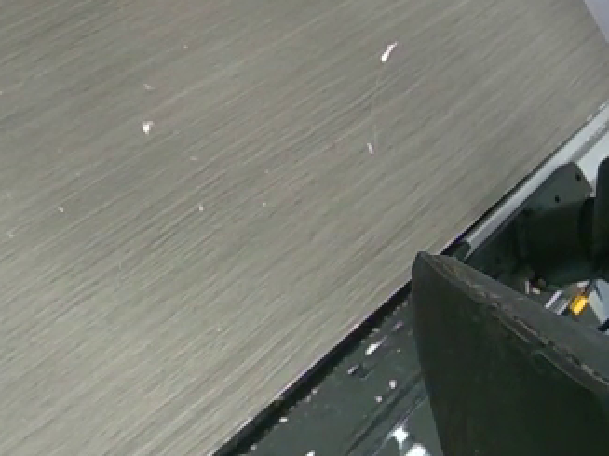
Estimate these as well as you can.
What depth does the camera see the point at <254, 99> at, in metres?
0.564 metres
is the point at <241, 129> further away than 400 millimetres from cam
yes
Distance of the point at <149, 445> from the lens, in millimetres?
468 millimetres
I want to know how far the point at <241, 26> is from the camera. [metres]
0.570 metres
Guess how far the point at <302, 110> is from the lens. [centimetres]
58.8 centimetres
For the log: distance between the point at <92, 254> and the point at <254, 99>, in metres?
0.169 metres
